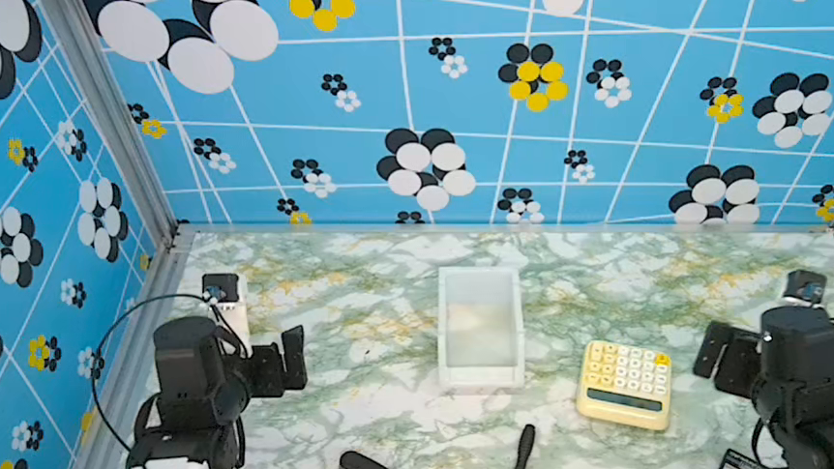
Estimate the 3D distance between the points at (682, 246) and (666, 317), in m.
0.17
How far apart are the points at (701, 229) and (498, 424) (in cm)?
55.4
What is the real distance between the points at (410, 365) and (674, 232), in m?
0.52
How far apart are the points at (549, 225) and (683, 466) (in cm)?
48.9
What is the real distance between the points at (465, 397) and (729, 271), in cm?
49.8
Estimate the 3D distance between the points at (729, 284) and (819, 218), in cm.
24.7
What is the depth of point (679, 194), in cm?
122.3
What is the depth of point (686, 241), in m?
1.21
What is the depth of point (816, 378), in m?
0.61
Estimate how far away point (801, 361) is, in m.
0.62
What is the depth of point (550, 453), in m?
0.96
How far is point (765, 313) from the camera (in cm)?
65.8
